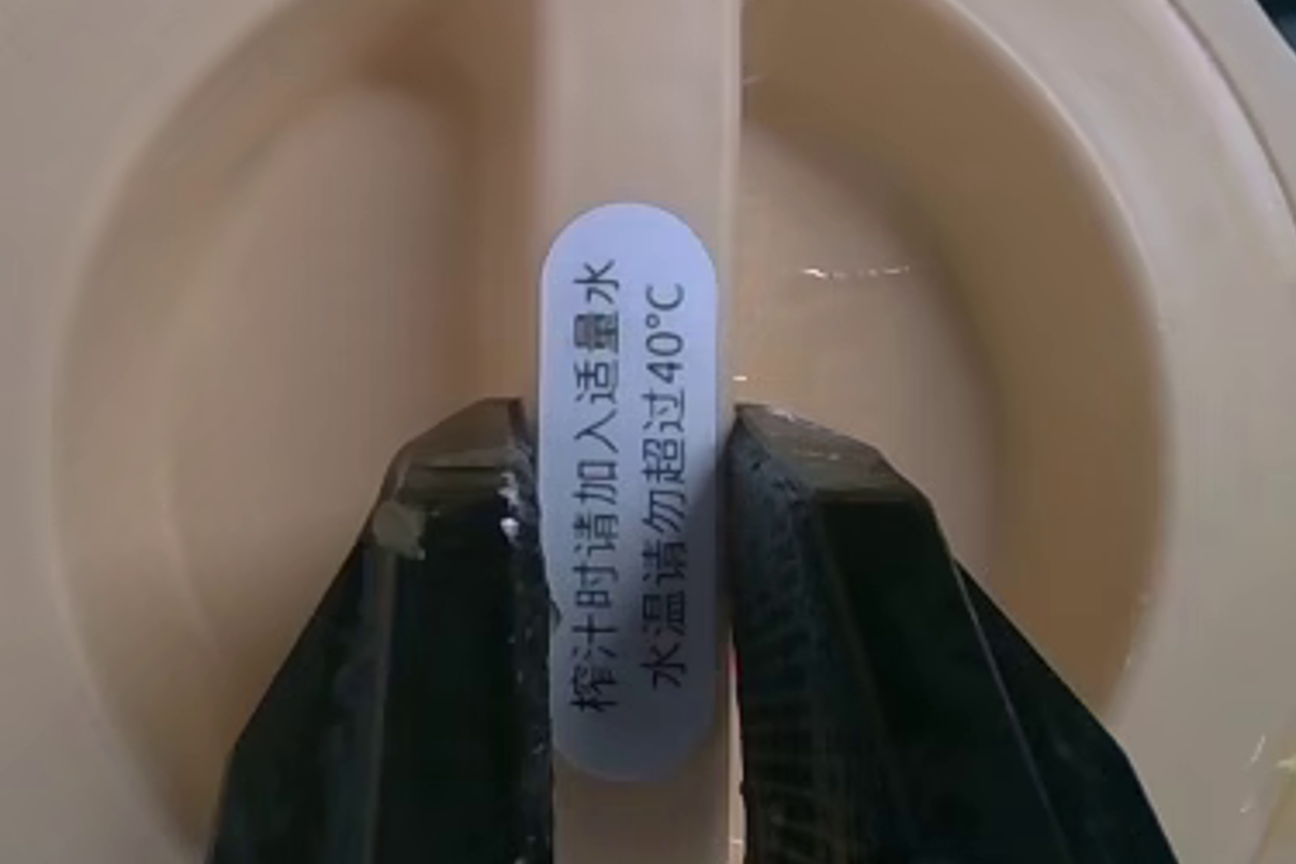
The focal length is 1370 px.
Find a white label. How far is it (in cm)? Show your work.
Position in the image: (627, 278)
Opposite edges: (628, 205), (628, 779)
Size in the image = 779 - 205 = 574 px
Physical size ≈ 4.1 cm
Depth = focal length · physical size / size in the image = 1370 · 4.1 / 574 = 9.8 cm
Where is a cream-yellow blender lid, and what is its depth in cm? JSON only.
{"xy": [84, 278], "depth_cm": 10.3}
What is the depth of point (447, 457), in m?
0.088
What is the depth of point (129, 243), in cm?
10.6
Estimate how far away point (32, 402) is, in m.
0.100
